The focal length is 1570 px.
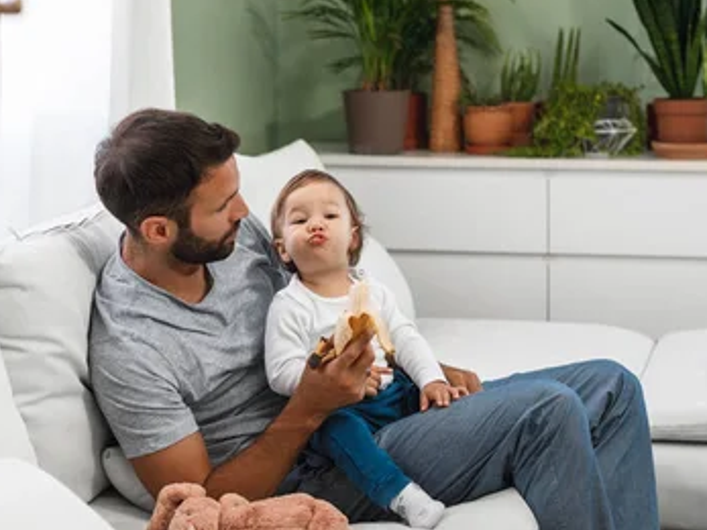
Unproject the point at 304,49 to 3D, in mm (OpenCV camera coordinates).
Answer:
(-144, -636, 4624)

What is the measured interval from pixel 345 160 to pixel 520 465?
2.00m

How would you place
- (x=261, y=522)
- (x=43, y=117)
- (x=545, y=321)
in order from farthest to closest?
(x=545, y=321)
(x=43, y=117)
(x=261, y=522)

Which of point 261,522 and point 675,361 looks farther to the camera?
point 675,361

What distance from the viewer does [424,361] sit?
2433 millimetres

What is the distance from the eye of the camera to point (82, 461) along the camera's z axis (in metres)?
2.20

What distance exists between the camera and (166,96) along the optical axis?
309 centimetres

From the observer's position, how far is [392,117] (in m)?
4.17

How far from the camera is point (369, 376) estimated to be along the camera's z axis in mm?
2193

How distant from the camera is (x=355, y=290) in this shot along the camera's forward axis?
2.26 m

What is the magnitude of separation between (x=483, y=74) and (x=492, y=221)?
615mm

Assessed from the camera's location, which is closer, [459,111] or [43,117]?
[43,117]

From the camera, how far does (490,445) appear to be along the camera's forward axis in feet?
7.36

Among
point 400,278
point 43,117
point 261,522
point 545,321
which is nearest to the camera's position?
point 261,522

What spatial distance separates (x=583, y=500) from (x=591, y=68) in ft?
8.07

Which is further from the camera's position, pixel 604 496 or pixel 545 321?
pixel 545 321

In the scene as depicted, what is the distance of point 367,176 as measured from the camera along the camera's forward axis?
413 centimetres

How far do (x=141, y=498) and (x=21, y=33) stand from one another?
87 centimetres

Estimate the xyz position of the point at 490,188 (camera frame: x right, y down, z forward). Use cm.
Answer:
(35, -20, 408)

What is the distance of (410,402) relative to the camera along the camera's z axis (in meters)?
2.43

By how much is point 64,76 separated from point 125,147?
590 millimetres

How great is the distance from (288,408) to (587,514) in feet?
1.42

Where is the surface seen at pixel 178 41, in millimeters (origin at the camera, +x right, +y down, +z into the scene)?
(-407, -519, 3617)
